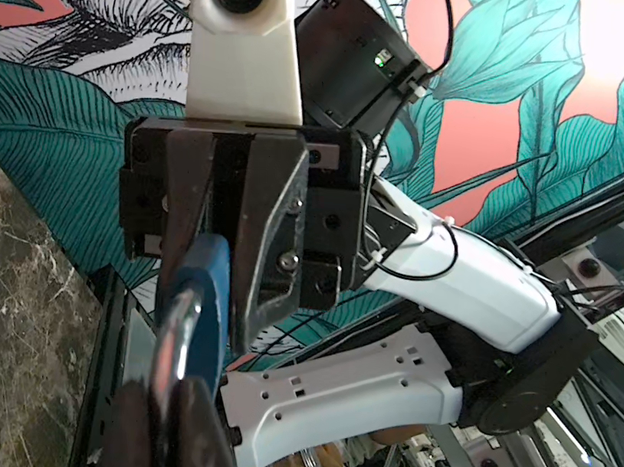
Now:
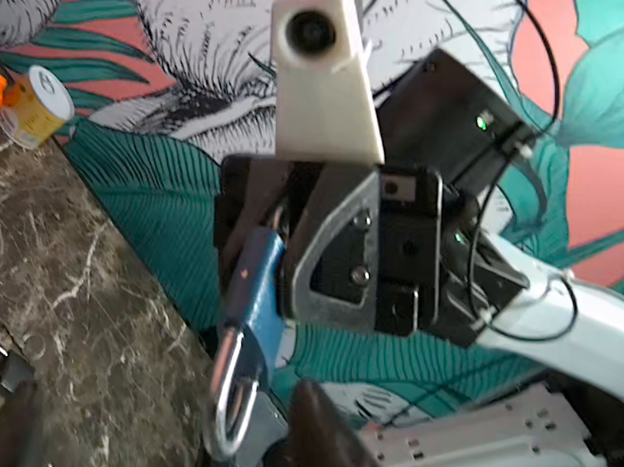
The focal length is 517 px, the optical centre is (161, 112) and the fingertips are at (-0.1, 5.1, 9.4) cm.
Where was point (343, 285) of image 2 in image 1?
[273, 273]
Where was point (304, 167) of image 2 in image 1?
[229, 140]
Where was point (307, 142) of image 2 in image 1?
[225, 103]
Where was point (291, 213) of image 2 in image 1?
[227, 206]
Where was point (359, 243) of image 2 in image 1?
[291, 227]
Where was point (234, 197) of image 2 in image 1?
[154, 175]
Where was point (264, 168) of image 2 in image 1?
[185, 143]
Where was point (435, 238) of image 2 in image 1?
[358, 210]
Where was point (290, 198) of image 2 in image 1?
[218, 181]
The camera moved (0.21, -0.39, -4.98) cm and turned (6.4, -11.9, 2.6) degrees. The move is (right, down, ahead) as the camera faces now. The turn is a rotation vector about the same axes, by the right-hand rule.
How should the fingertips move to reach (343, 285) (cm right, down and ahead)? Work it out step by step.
Match in image 1: (273, 273)
Lens distortion: small
With the camera's turn undone = (273, 273) rotated by (-6.4, 11.9, -2.6) degrees = (410, 345)
Parallax in x = 410 - 343 = 67 px
Pixels from centre = 410 - 161 = 249 px
Depth = (focal length × move right - pixels from centre × move ahead) / parallax = (517 × 0.21 - 249 × (-4.98)) / 67 = (108.57 - (-1240.02)) / 67 = 1348.59 / 67 = 20.1 cm
Right of the camera ≈ 7.1 cm
Down from the camera ≈ 6.3 cm
From the fingertips = (right, down, depth) - fingertips = (7.1, 6.3, 20.1) - (-0.1, 5.1, 9.4) = (7.2, 1.2, 10.7) cm
Between the fingers? no
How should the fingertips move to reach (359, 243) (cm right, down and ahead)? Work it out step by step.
Match in image 1: (291, 227)
Lens distortion: small
With the camera's turn undone = (291, 227) rotated by (-6.4, 11.9, -2.6) degrees = (427, 292)
Parallax in x = 427 - 359 = 68 px
Pixels from centre = 427 - 161 = 266 px
Depth = (focal length × move right - pixels from centre × move ahead) / parallax = (517 × 0.21 - 266 × (-4.98)) / 68 = (108.57 - (-1324.68)) / 68 = 1433.25 / 68 = 21.1 cm
Right of the camera ≈ 8.1 cm
Down from the camera ≈ 5.0 cm
From the fingertips = (right, down, depth) - fingertips = (8.1, 5.0, 21.1) - (-0.1, 5.1, 9.4) = (8.2, -0.1, 11.7) cm
Between the fingers? no
